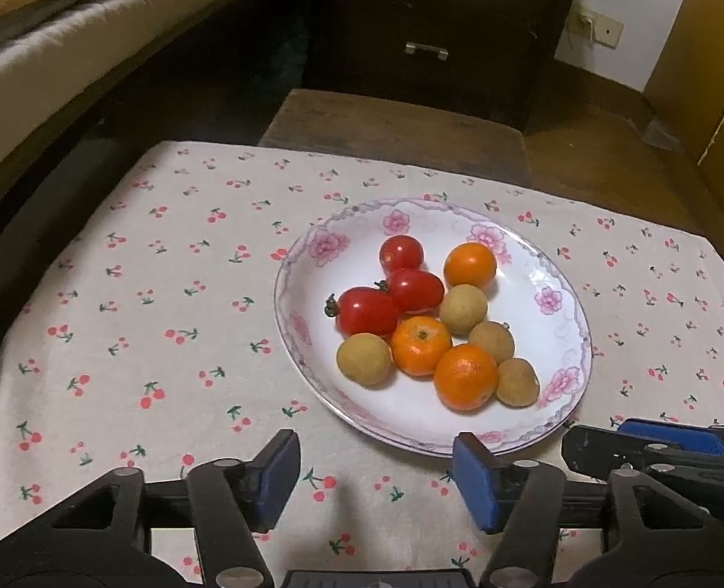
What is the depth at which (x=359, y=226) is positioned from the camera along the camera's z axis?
30.3cm

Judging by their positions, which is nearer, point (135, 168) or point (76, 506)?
point (76, 506)

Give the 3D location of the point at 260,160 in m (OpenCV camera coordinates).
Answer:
(-0.087, -0.115, 0.381)

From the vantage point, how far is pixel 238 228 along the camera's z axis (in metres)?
0.325

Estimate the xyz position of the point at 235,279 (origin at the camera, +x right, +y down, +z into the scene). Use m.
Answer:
(-0.082, -0.010, 0.292)

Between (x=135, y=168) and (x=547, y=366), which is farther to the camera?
(x=135, y=168)

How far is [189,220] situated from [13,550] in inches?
11.66

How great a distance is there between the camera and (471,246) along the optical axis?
28.3 cm

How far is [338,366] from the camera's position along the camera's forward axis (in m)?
0.238

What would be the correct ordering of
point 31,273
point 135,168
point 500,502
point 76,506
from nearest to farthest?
point 76,506
point 500,502
point 31,273
point 135,168

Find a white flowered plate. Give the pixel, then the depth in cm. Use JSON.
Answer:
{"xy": [561, 301], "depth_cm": 27.7}

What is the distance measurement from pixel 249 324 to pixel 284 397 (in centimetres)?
5.3

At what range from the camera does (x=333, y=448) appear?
224 millimetres

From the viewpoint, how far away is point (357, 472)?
8.55 inches

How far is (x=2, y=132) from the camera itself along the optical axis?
8.30 inches

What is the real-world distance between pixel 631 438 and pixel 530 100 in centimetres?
101.8

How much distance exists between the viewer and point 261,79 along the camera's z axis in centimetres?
75.7

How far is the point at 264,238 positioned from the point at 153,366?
0.404 ft
